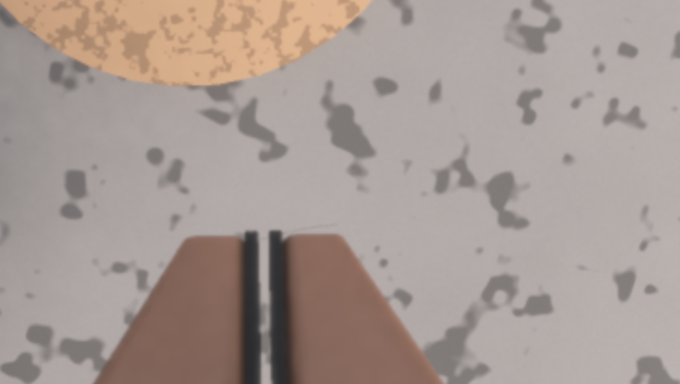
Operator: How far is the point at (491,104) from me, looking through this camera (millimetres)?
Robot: 218 millimetres
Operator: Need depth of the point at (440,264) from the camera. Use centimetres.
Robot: 22.5 centimetres
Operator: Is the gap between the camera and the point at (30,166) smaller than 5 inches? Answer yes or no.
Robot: No
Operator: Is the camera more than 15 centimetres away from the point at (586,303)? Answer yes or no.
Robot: Yes
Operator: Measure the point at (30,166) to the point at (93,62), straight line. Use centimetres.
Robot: 2.4 centimetres
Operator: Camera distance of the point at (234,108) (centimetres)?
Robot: 21.0 centimetres
